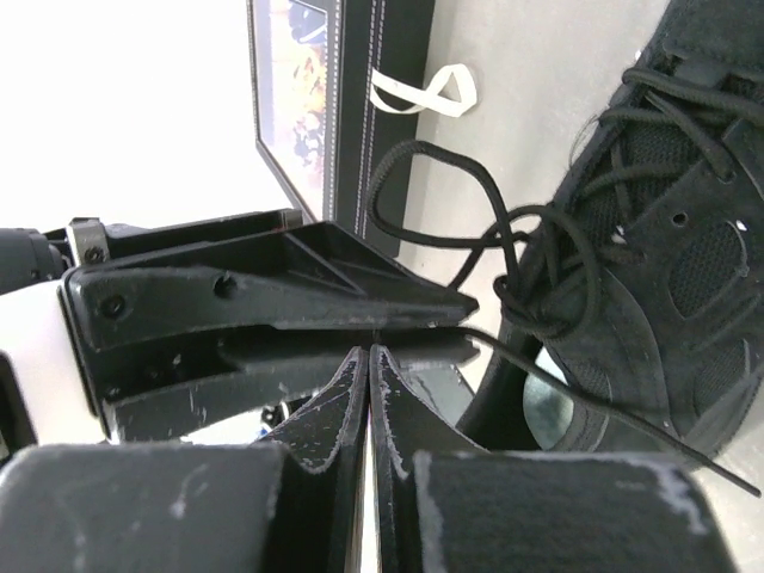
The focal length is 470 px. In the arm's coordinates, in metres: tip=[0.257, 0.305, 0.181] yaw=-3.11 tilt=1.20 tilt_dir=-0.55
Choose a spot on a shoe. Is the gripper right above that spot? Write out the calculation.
Shoe: at (629, 297)
Spot straight below the gripper: (432, 340)
Gap right in the picture ~ 0.034 m
Gap up in the picture ~ 0.020 m
Picture right, in the arm's axes = (cos(yaw), sin(yaw)) = (cos(-3.11), sin(-3.11)) = (-1.000, -0.032)
Picture up, in the arm's axes = (-sin(yaw), cos(yaw)) = (0.032, -1.000)
Move = gap right * picture right + gap up * picture up = 0.034 * (-1.000, -0.032) + 0.020 * (0.032, -1.000) = (-0.033, -0.021) m
New position = tip + move = (0.257, 0.305) + (-0.033, -0.021) = (0.224, 0.284) m
Length of the move = sqrt((-0.033)**2 + (-0.021)**2) = 0.039 m
Lined up (within 0.02 m)? 0.039 >= 0.02, so no
